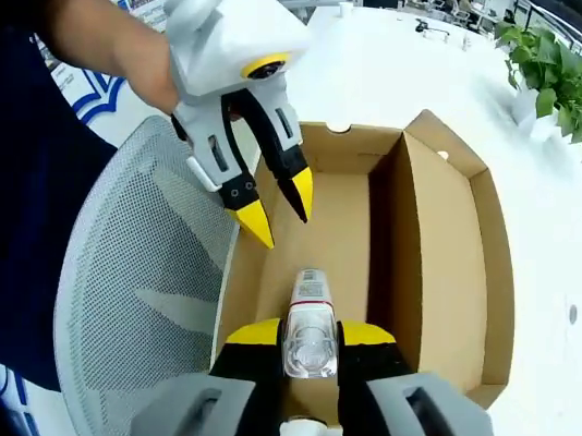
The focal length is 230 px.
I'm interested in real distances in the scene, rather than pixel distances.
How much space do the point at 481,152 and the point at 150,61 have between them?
0.490 metres

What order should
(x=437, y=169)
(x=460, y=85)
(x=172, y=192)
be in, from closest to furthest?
(x=437, y=169)
(x=172, y=192)
(x=460, y=85)

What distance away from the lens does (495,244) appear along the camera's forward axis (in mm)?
205

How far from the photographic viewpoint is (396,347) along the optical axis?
71 mm

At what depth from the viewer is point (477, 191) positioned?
24.7 cm

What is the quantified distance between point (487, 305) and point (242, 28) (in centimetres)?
34.7

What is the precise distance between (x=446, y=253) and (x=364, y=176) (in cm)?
16.7

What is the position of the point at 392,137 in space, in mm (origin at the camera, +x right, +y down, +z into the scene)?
(116, -94, 236)

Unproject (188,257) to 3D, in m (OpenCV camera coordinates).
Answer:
(-0.137, 0.052, 0.279)

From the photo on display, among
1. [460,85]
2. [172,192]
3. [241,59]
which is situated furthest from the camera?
[460,85]

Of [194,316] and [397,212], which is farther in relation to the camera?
[194,316]

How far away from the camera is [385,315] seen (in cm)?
22.0

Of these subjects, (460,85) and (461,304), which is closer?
(461,304)

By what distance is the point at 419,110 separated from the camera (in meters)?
0.369

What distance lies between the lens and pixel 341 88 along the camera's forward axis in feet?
1.394

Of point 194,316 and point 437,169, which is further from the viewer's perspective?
point 194,316

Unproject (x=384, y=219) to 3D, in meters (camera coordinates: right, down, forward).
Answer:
(0.117, 0.002, 0.272)

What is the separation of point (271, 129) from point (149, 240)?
0.194 m

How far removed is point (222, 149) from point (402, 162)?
0.614ft

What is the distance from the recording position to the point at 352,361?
0.224ft

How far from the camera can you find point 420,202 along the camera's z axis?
18.6 cm

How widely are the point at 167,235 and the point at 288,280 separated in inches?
6.30

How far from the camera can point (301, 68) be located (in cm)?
49.3
